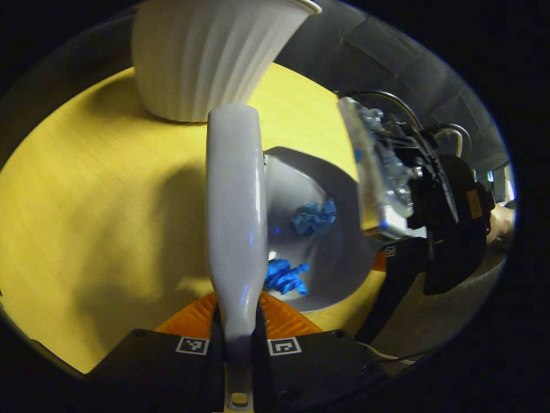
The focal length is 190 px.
Q1. depth of the surface at <103, 251>
A1. ~0.123 m

Q2. depth of the surface at <192, 198>
A2. ~0.186 m

Q3. depth of the surface at <295, 157>
A3. ~0.243 m

Q4. depth of the surface at <356, 250>
A4. ~0.224 m

Q5. depth of the surface at <121, 118>
A5. ~0.165 m

Q6. depth of the surface at <345, 232>
A6. ~0.247 m

